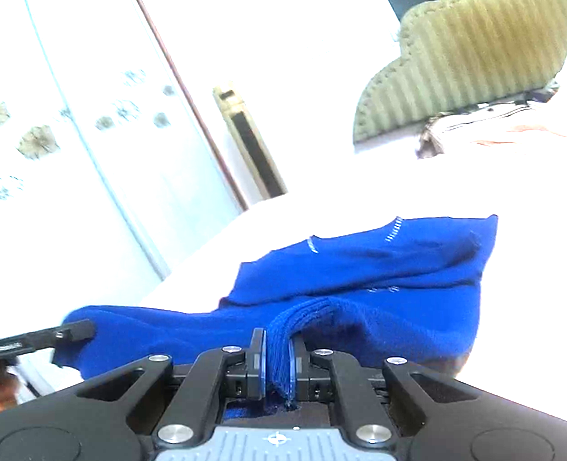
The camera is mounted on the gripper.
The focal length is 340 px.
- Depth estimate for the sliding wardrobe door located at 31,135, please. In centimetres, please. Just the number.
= 94.5
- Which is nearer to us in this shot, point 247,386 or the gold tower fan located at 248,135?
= point 247,386
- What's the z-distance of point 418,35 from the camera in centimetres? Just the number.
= 132.7
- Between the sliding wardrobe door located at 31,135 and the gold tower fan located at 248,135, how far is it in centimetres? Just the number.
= 97.9
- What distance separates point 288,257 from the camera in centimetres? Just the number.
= 62.4
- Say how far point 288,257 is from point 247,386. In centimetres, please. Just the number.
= 53.7
